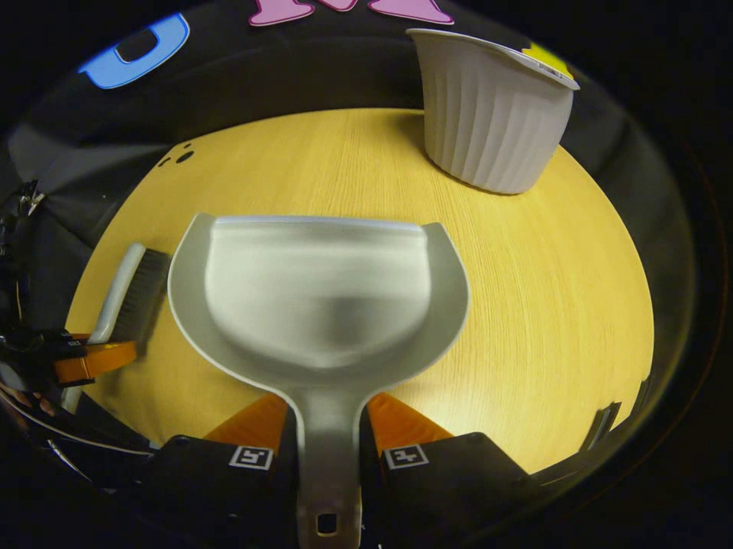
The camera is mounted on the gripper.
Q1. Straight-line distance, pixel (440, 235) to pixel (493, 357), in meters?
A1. 0.126 m

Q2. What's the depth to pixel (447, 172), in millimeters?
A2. 296 mm

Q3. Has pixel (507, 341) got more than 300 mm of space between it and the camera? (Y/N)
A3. N

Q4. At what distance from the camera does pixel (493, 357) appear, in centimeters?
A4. 18.1 cm

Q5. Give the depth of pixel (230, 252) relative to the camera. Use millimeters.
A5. 168 mm

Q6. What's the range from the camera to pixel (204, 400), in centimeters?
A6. 15.4 cm

